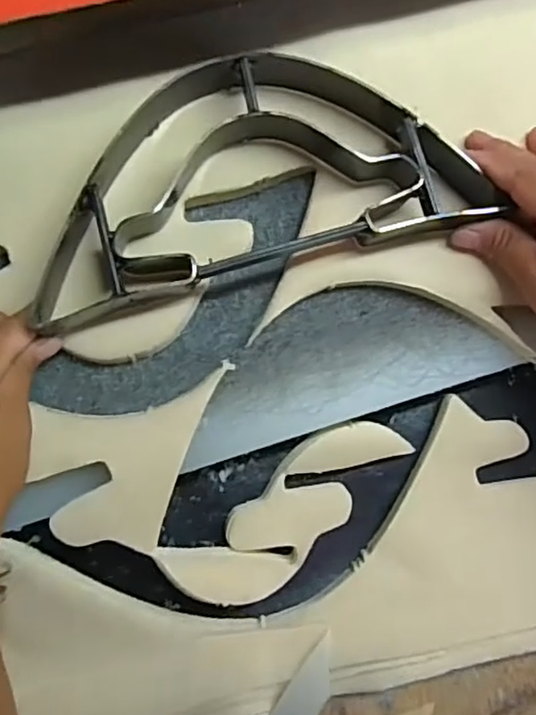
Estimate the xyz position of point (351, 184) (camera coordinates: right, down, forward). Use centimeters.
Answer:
(5.0, -10.2, 36.7)

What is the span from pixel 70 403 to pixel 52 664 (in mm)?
141

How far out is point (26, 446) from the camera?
312 millimetres

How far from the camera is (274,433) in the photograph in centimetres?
36.1

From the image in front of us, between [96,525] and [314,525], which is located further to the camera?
[314,525]

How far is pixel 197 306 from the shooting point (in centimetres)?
36.4

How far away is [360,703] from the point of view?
1.175 feet

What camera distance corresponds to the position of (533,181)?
32.3 cm

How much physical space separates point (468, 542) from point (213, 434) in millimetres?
169

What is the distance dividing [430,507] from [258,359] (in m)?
0.140

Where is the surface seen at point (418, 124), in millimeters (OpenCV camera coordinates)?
(84, -130, 344)

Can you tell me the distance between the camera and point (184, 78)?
338 millimetres

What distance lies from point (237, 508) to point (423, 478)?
0.382 ft

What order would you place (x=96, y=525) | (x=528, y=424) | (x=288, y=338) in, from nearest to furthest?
(x=96, y=525), (x=288, y=338), (x=528, y=424)

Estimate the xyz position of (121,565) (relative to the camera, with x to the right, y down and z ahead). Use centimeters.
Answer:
(-8.7, 12.4, 37.1)

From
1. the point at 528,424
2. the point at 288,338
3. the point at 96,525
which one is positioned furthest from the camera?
the point at 528,424

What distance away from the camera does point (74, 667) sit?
34.2 centimetres

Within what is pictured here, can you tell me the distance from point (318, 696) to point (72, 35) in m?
0.368

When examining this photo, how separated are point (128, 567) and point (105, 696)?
0.068 metres

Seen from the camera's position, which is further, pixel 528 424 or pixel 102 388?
pixel 528 424

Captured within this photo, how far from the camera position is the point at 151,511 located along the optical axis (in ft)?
1.126

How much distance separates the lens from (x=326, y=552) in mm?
381
